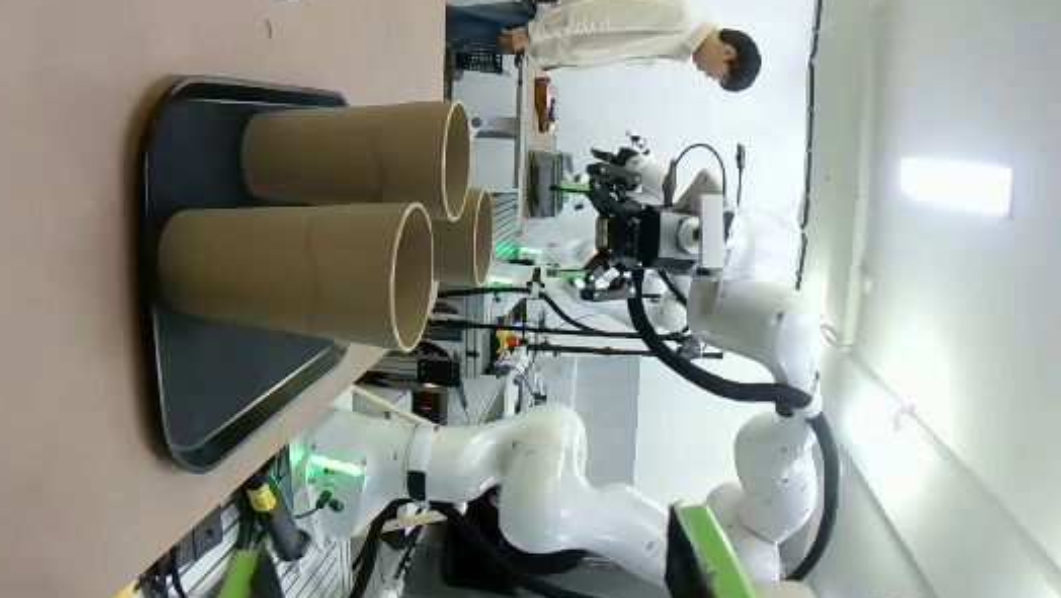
What is the length of the tan cup at pixel x=331, y=270 at its widest or tallest, whichever is longer, in m? Roughly is fine. Reply in plain English.
The actual length of the tan cup at pixel x=331, y=270 is close to 0.17 m.
width of the tan cup at pixel x=331, y=270, in m? Roughly is fine. Reply in plain English.
Side to side, the width of the tan cup at pixel x=331, y=270 is about 0.07 m.
